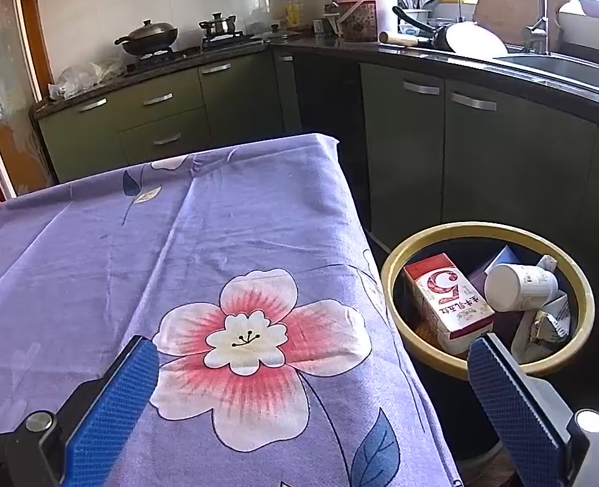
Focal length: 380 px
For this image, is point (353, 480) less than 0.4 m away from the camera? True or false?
True.
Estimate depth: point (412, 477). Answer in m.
Around 0.2 m.
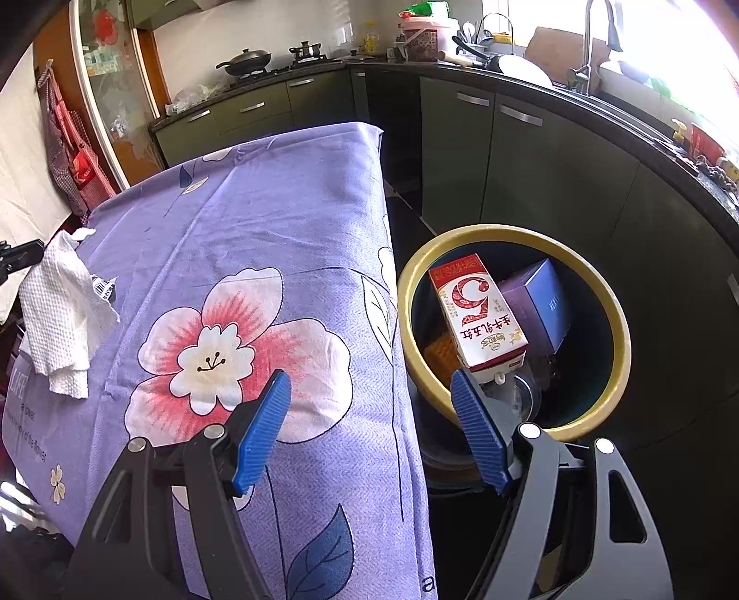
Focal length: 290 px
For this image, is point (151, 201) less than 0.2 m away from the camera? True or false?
False.
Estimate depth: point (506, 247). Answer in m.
Around 0.3 m.
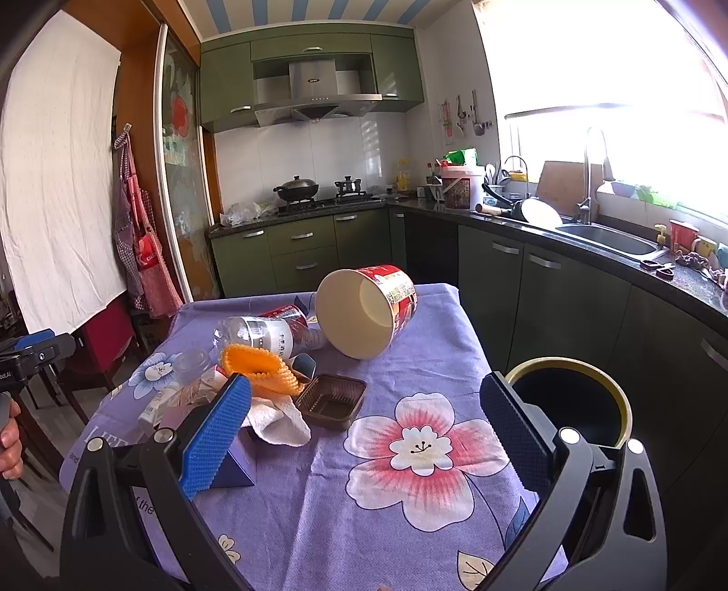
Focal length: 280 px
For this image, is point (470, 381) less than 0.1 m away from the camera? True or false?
False.
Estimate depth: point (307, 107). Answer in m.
Around 1.7 m.
